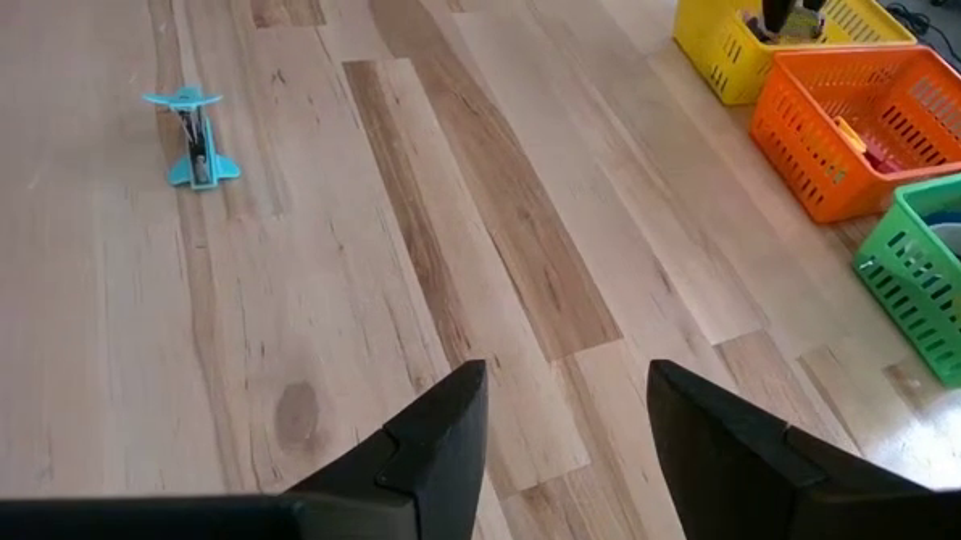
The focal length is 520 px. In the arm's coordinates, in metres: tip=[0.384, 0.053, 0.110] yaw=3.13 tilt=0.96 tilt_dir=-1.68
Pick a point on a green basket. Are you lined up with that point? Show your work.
Green basket: pixel (952, 282)
Spot straight below the gripper: (511, 503)
Error right in the image ≈ 0.219 m
Error up in the image ≈ 0.105 m
Image right, in the arm's axes = (cos(yaw), sin(yaw)) = (cos(3.13), sin(3.13)) = (-1.000, 0.012)
Image up, in the arm's axes = (-sin(yaw), cos(yaw)) = (-0.012, -1.000)
Move = error right × image right + error up × image up = 0.219 × (-1.000, 0.012) + 0.105 × (-0.012, -1.000) = (-0.220, -0.102) m
New position = tip + move = (0.384, 0.053) + (-0.220, -0.102) = (0.164, -0.049) m
Length of the move = √((-0.220)² + (-0.102)²) = 0.242 m
Lined up (within 0.02 m)? 0.242 ≥ 0.02, so no
